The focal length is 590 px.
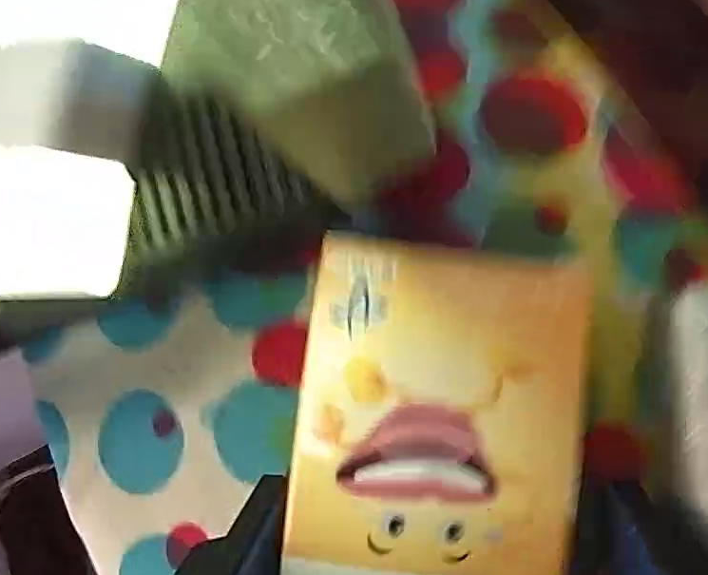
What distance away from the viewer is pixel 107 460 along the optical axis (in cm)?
13.5

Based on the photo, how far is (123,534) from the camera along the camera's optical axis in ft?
0.421

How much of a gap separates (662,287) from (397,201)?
7.1 centimetres

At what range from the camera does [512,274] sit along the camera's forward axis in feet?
0.346

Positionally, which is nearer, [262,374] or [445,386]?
[445,386]

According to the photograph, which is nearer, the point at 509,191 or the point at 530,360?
the point at 530,360

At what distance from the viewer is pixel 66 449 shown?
5.42 inches

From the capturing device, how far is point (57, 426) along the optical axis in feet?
0.459

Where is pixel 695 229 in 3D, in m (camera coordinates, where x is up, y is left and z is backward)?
(0.016, -0.088, -0.133)

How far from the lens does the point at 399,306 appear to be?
107 mm

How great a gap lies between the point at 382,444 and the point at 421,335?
0.068 feet

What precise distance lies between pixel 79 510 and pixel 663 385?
0.144 meters

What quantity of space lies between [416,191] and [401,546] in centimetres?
8.9

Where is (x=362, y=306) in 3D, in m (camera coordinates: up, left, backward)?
(-0.003, -0.002, -0.107)

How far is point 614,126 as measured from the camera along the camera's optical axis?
14.5cm

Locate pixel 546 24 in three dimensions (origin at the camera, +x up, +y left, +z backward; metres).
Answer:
(0.081, -0.056, -0.159)

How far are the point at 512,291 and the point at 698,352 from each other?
41 mm

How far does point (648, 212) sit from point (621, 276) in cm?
2.0

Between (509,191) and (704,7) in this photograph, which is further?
(509,191)

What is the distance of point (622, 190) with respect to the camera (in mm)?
140

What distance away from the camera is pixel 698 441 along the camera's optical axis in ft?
0.316
